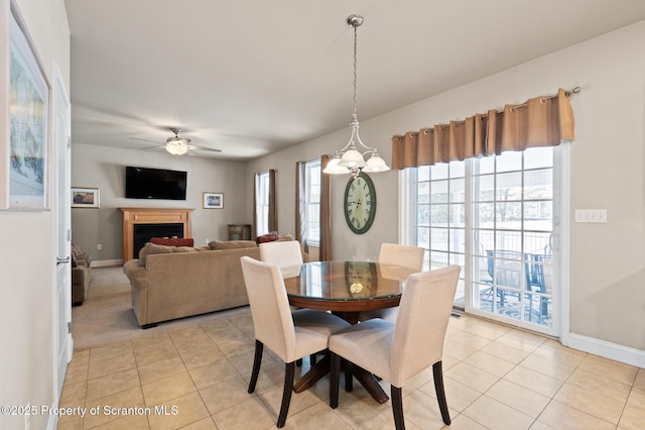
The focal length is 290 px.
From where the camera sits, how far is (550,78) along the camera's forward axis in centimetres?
272

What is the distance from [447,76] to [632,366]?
9.87 ft

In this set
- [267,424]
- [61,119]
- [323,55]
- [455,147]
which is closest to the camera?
[267,424]

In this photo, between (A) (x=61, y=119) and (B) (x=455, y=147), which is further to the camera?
(B) (x=455, y=147)

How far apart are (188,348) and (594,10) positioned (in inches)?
165

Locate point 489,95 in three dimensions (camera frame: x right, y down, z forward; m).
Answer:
(1.81, -1.29, 3.15)

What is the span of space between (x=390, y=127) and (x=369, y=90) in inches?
34.8

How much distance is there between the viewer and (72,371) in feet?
7.23

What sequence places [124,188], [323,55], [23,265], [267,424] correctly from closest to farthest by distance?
[23,265], [267,424], [323,55], [124,188]

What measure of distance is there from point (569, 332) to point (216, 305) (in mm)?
3580

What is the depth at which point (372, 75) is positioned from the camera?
123 inches

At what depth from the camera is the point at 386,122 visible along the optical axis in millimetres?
4297

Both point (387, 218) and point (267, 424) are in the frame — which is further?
point (387, 218)

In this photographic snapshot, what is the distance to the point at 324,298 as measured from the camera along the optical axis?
1674 mm

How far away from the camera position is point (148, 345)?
2.65 m

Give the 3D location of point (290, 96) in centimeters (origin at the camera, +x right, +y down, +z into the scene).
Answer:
(-40, -150, 368)

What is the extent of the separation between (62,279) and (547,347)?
399 centimetres

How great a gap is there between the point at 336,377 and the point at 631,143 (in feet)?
9.50

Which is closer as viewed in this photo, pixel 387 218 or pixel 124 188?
pixel 387 218

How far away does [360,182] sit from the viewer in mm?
4645

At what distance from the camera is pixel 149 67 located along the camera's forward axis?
298 centimetres

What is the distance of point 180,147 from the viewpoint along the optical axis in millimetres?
4750

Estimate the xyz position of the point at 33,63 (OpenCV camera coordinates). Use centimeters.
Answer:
(-115, -61, 116)
